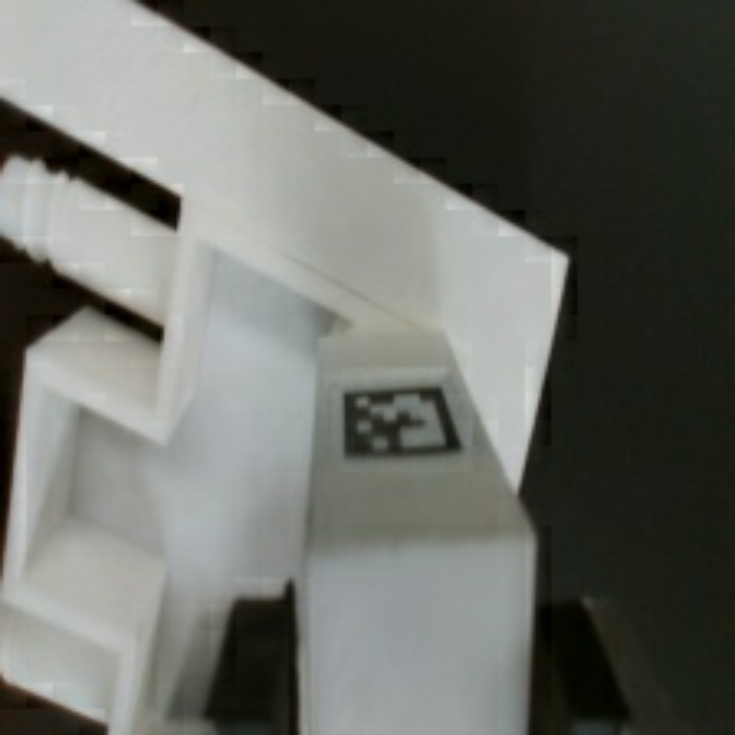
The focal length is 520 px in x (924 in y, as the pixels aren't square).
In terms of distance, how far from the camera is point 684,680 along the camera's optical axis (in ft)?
0.587

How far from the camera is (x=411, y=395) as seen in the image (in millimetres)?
91

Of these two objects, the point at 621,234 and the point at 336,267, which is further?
the point at 621,234

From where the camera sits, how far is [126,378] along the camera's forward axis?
5.33 inches

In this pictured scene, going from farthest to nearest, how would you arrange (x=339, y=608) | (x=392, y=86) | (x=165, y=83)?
(x=392, y=86)
(x=165, y=83)
(x=339, y=608)

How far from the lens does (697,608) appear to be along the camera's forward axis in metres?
0.176

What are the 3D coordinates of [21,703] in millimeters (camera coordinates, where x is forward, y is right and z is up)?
(167, -113, -62)

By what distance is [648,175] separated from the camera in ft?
0.511

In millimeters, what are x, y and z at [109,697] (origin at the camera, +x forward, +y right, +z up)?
(151, -76, -55)

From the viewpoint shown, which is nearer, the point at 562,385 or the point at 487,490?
the point at 487,490

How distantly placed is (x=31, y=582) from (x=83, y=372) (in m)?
0.036

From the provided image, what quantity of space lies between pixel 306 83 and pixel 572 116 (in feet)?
0.254

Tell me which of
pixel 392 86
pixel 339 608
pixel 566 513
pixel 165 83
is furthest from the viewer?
pixel 566 513

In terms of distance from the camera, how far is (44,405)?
132 millimetres

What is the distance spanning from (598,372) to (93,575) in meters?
0.153

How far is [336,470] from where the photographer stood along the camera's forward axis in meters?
0.074

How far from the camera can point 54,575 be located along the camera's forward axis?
0.140m

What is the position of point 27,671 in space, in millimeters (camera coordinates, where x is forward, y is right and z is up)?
(147, -98, -49)

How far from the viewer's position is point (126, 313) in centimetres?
15.4

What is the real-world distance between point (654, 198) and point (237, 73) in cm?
12.2

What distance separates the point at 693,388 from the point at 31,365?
0.620 feet

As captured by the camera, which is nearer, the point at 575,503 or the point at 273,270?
the point at 273,270

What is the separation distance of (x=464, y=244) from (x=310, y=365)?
0.054 meters
